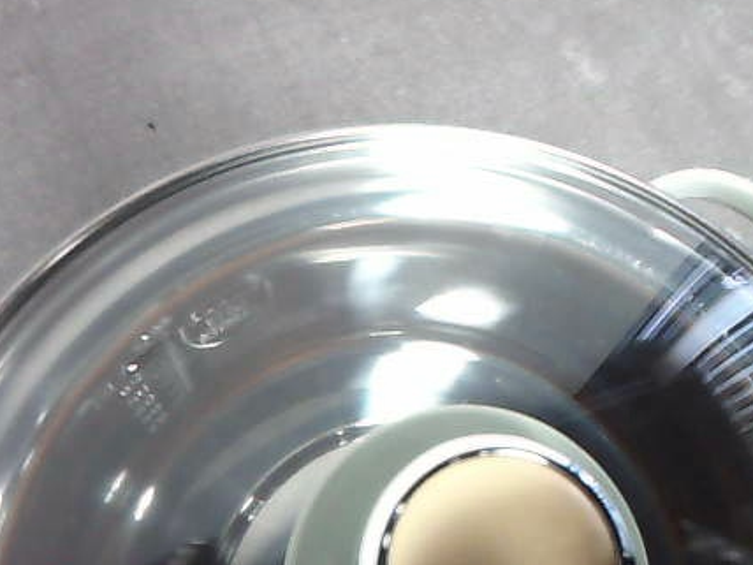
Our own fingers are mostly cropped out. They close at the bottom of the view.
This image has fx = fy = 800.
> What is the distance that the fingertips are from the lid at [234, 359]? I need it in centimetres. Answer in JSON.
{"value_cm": 11.4}
